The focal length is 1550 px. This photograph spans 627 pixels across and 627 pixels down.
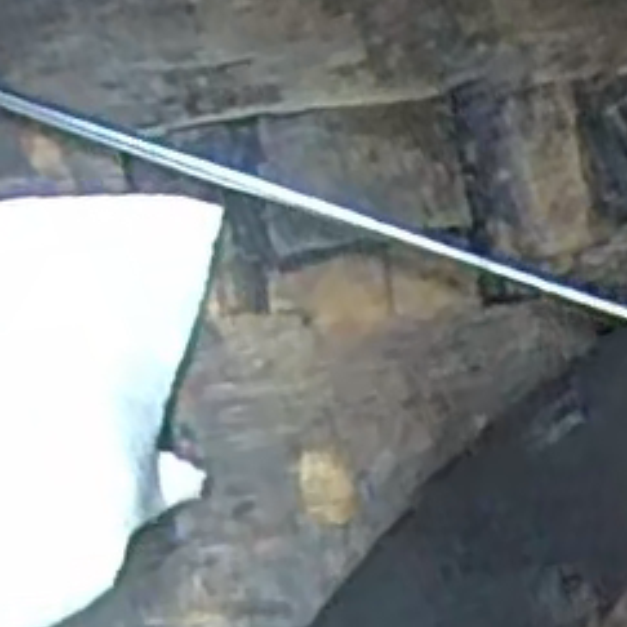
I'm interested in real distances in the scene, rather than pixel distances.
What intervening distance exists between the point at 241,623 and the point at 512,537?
0.133 ft

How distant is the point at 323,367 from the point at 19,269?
0.158ft

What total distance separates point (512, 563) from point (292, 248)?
64 millimetres

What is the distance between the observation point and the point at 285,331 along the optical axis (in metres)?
0.23

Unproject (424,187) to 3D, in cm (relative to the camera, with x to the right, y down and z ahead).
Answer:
(1.7, -1.9, 23.7)

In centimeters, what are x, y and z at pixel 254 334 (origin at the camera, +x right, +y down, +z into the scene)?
(-0.9, 0.3, 22.7)

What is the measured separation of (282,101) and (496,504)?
77 mm

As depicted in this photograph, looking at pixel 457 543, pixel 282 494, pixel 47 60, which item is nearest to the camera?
pixel 457 543

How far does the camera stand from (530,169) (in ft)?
0.78

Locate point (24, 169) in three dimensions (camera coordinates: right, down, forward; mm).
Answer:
(-44, -22, 238)

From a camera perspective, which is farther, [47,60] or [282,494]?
[47,60]

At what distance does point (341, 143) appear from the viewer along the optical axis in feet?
0.79

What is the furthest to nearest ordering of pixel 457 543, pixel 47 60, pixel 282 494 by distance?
pixel 47 60 > pixel 282 494 > pixel 457 543

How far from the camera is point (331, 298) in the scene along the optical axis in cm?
23.1

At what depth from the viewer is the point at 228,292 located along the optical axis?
232 millimetres

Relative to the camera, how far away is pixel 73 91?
242 mm

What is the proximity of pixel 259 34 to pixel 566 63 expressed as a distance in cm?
4.8

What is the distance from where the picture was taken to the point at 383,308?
231 mm

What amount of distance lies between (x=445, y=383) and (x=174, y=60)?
6.8 cm

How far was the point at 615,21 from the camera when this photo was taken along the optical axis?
9.63 inches

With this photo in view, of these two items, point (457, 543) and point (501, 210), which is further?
point (501, 210)

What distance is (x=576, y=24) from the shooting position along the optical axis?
9.62 inches
